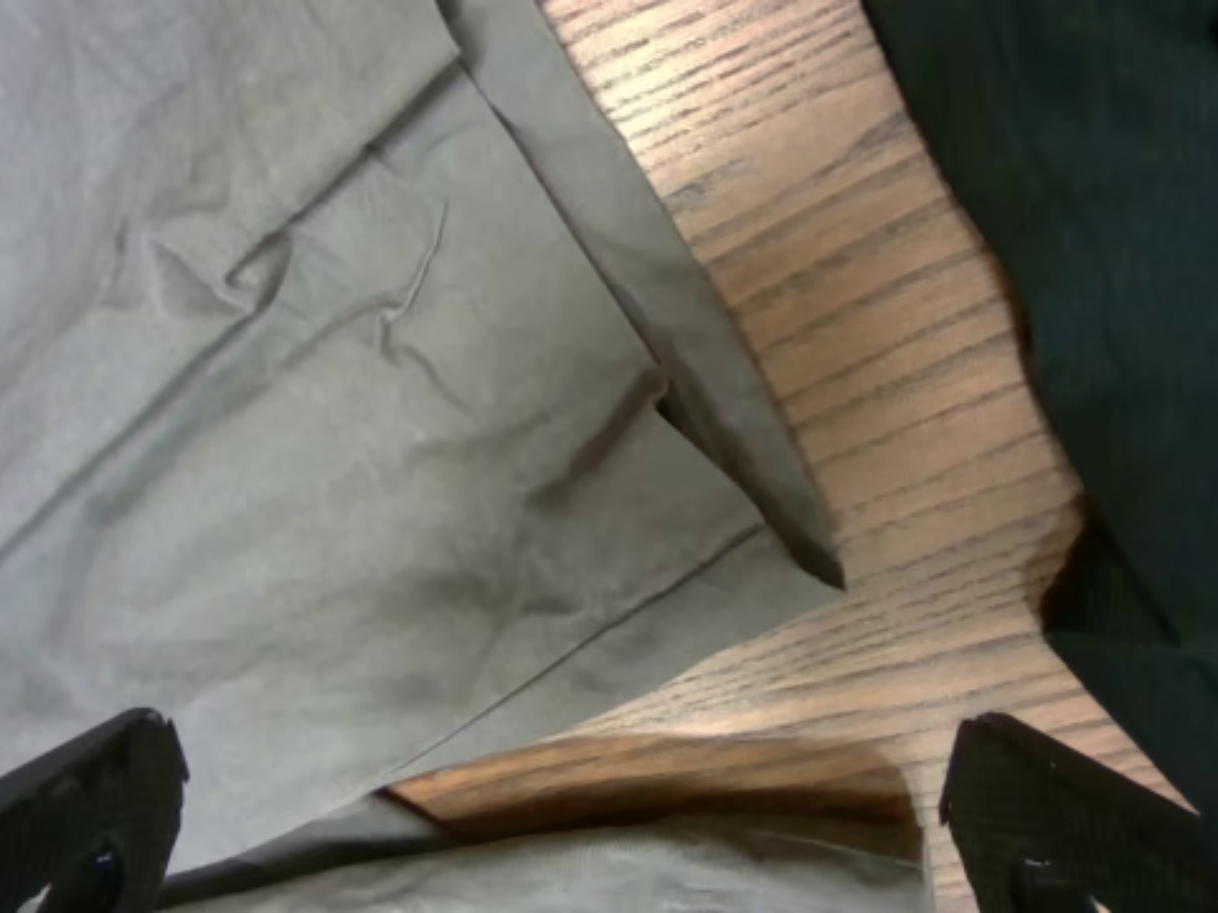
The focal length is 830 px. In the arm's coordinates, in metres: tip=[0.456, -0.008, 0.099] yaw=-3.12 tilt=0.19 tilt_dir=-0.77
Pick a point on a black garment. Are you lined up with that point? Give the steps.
Black garment: at (1069, 92)
Going straight down, the gripper lands at: (626, 475)
Gap right in the picture ≈ 0.081 m
Gap up in the picture ≈ 0.082 m
Picture right, in the arm's axes = (cos(yaw), sin(yaw)) = (cos(-3.12), sin(-3.12)) = (-1.000, -0.022)
Picture up, in the arm's axes = (-sin(yaw), cos(yaw)) = (0.022, -1.000)
Move = gap right × picture right + gap up × picture up = 0.081 × (-1.000, -0.022) + 0.082 × (0.022, -1.000) = (-0.079, -0.084) m
Goal = tip + move = (0.456, -0.008) + (-0.079, -0.084) = (0.377, -0.092) m
Length of the move = √((-0.079)² + (-0.084)²) = 0.115 m
Lined up (within 0.02 m)? 0.115 ≥ 0.02, so no
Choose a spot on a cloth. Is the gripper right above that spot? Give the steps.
Cloth: at (224, 457)
Going straight down, the gripper lands at: (626, 475)
Gap right in the picture ≈ -0.103 m
Gap up in the picture ≈ -0.001 m
Picture right, in the arm's axes = (cos(yaw), sin(yaw)) = (cos(-3.12), sin(-3.12)) = (-1.000, -0.022)
Picture up, in the arm's axes = (-sin(yaw), cos(yaw)) = (0.022, -1.000)
Move = gap right × picture right + gap up × picture up = -0.103 × (-1.000, -0.022) + (-0.001) × (0.022, -1.000) = (0.103, 0.003) m
Goal = tip + move = (0.456, -0.008) + (0.103, 0.003) = (0.559, -0.005) m
Length of the move = √(0.103² + 0.003²) = 0.103 m
Lined up (within 0.02 m)? 0.103 ≥ 0.02, so no
